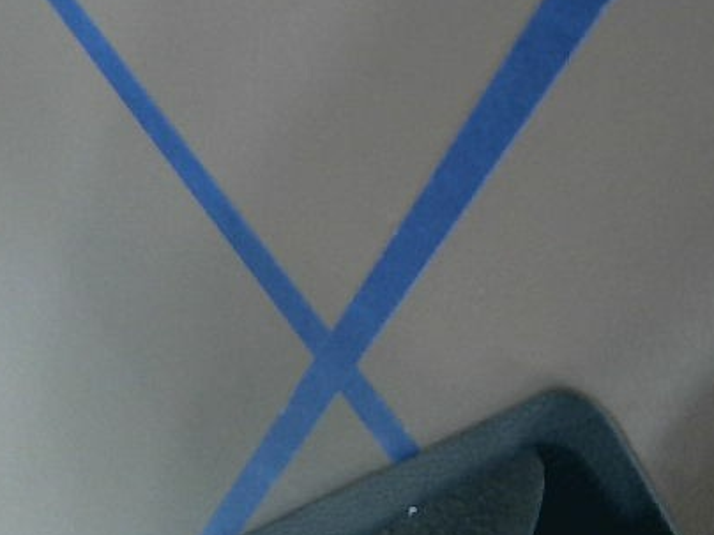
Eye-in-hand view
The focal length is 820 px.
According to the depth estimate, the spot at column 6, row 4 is 27.9 cm from the camera.
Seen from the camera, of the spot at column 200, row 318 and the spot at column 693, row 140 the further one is the spot at column 200, row 318.
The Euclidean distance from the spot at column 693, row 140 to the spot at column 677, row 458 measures 5.8 cm.
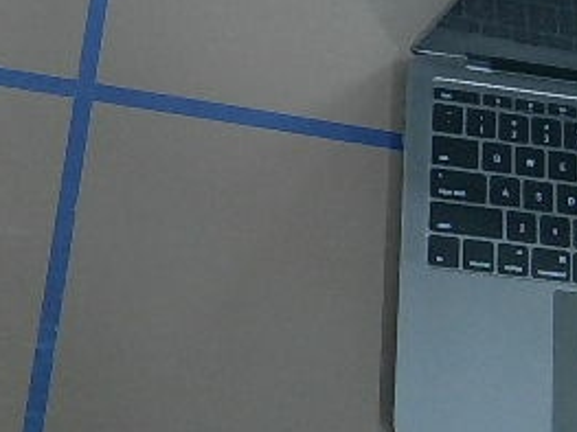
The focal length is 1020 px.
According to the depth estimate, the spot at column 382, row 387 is 54.1 cm from the camera.
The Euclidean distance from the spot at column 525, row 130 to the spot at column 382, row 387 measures 16.2 cm.
